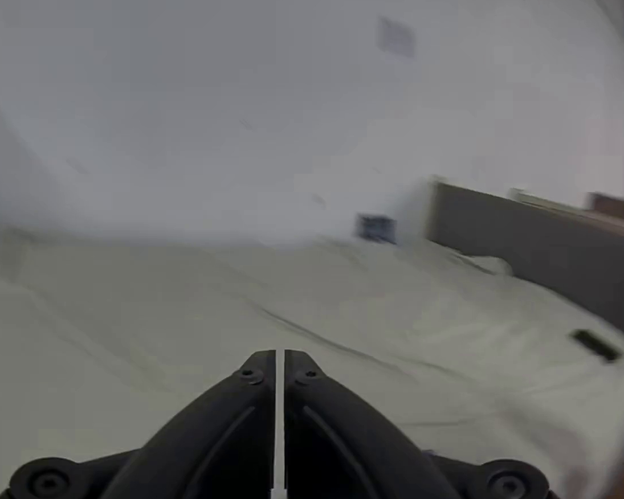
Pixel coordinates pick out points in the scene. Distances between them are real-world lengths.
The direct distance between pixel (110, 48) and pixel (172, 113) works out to 0.4 m.
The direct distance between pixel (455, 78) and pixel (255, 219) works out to 1.2 m.
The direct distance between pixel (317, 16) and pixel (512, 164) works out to 1.4 m.
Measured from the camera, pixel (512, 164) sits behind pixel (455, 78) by 0.3 m.
